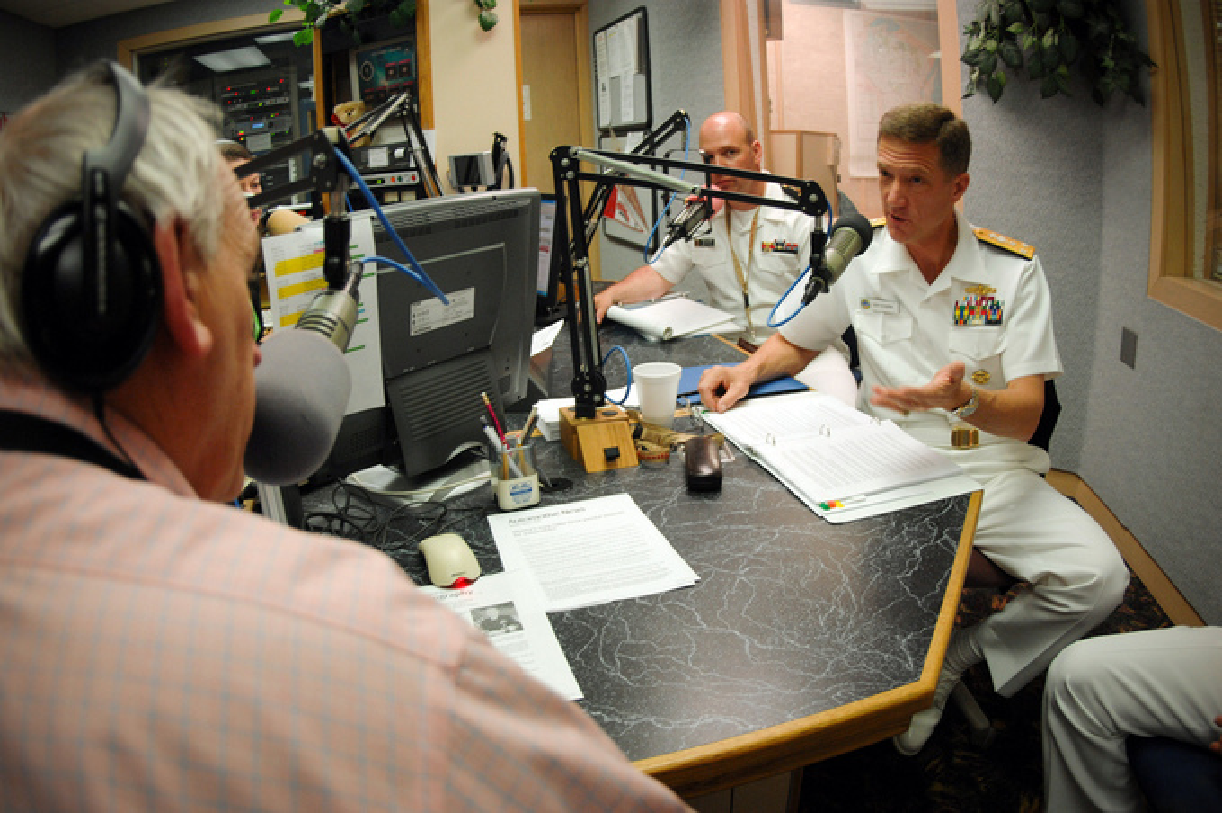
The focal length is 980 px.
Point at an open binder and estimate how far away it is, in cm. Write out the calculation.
Pixel: (840, 454)
Edge pixels: (703, 414), (973, 490)
Span in pixels = √((973 - 703)² + (490 - 414)²) = 280 px
Actual span ≈ 39.9 cm
Depth = focal length × actual span / span in pixels = 980 × 39.9 / 280 = 139.7 cm
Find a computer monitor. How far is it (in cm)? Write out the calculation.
Pixel: (450, 333)
Edge pixels: (399, 470), (496, 193)
Span in pixels = √((496 - 399)² + (470 - 193)²) = 293 px
Actual span ≈ 40.8 cm
Depth = focal length × actual span / span in pixels = 980 × 40.8 / 293 = 136.5 cm
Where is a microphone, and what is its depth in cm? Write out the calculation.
Pixel: (304, 385)
Edge pixels: (272, 484), (345, 222)
Span in pixels = √((345 - 272)² + (484 - 222)²) = 272 px
Actual span ≈ 25.4 cm
Depth = focal length × actual span / span in pixels = 980 × 25.4 / 272 = 91.5 cm
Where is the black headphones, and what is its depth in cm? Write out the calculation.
Pixel: (97, 267)
Edge pixels: (76, 389), (126, 72)
Span in pixels = √((126 - 76)² + (389 - 72)²) = 321 px
Actual span ≈ 20.4 cm
Depth = focal length × actual span / span in pixels = 980 × 20.4 / 321 = 62.3 cm
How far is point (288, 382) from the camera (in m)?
0.902
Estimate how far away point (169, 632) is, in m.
0.588
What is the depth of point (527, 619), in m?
1.059
